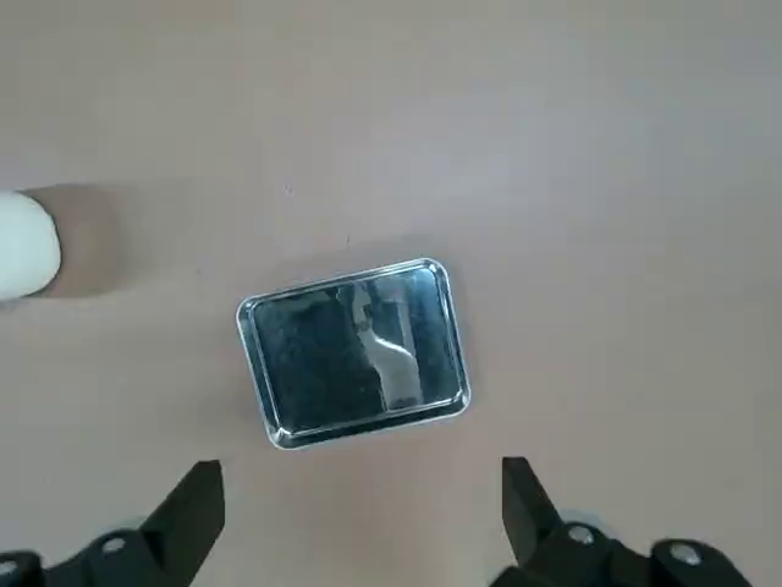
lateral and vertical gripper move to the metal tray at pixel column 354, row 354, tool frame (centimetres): left by 4.1 / down by 7.0
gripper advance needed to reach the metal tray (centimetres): 43.8
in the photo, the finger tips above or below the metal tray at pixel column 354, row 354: below
